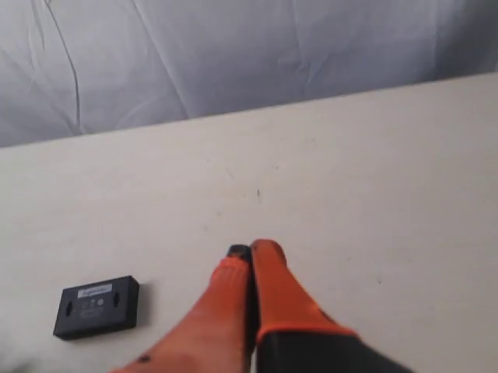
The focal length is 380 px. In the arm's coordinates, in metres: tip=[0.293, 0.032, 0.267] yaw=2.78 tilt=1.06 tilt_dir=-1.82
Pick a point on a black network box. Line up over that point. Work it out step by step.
Black network box: pixel (97, 307)
Going straight down, the gripper lands: below the picture
Gap right in the picture ≈ -0.217 m
Gap up in the picture ≈ 0.103 m
Picture right, in the arm's axes = (cos(yaw), sin(yaw)) = (cos(2.78), sin(2.78)) = (-0.935, 0.354)
Picture up, in the arm's axes = (-sin(yaw), cos(yaw)) = (-0.354, -0.935)
Move = gap right · picture right + gap up · picture up = -0.217 · (-0.935, 0.354) + 0.103 · (-0.354, -0.935) = (0.166, -0.173) m
Target = tip + move = (0.293, 0.032) + (0.166, -0.173) = (0.459, -0.141) m
Distance to move = √(0.166² + (-0.173)²) = 0.240 m
Lined up before moving (within 0.02 m)? 0.240 ≥ 0.02, so no
